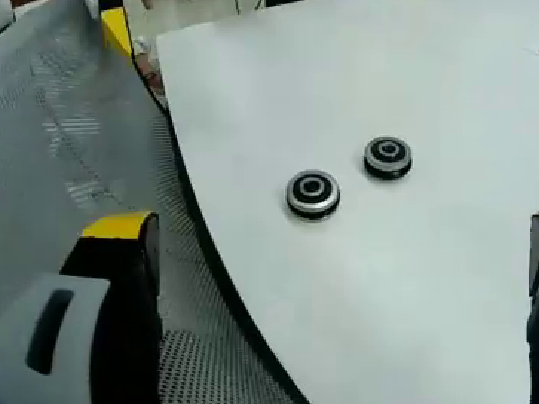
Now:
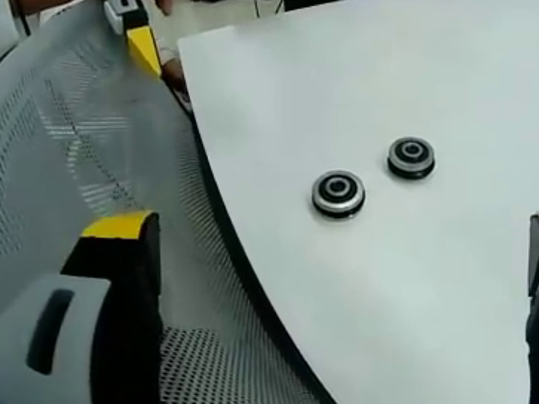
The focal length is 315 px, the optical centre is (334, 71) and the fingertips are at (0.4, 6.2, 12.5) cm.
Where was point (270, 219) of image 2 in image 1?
[244, 218]
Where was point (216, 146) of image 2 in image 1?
[191, 143]
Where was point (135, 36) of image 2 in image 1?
[110, 19]
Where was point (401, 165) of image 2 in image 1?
[377, 165]
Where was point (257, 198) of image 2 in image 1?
[231, 196]
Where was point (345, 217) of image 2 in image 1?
[320, 218]
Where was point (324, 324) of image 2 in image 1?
[299, 326]
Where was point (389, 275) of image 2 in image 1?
[366, 277]
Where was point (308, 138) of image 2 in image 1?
[283, 136]
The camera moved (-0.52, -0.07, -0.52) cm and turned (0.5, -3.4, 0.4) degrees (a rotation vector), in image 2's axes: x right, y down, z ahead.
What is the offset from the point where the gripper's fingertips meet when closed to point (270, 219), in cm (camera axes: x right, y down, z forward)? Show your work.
Match in image 1: (244, 218)
Lens distortion: too large to triangulate
Depth by eye ≈ 23.5 cm
Right of the camera ≈ -5.2 cm
Down from the camera ≈ 12.1 cm
From the fingertips = (right, down, depth) - fingertips = (-5.2, 12.1, 23.5) - (0.4, 6.2, 12.5) = (-5.6, 5.9, 11.0) cm
If I closed now, would that point be between the fingertips? no
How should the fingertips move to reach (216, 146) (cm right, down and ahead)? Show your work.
Match in image 1: (191, 143)
Lens distortion: too large to triangulate
Depth by eye ≈ 31.5 cm
Right of the camera ≈ -12.7 cm
Down from the camera ≈ 8.1 cm
From the fingertips = (right, down, depth) - fingertips = (-12.7, 8.1, 31.5) - (0.4, 6.2, 12.5) = (-13.1, 1.9, 19.0) cm
If I closed now, would that point be between the fingertips? no
